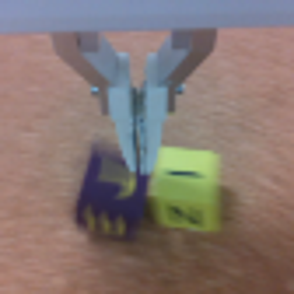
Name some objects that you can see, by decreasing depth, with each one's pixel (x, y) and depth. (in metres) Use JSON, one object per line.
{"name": "yellow cube", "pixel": [183, 190], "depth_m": 0.200}
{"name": "purple cube", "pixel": [110, 201], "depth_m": 0.190}

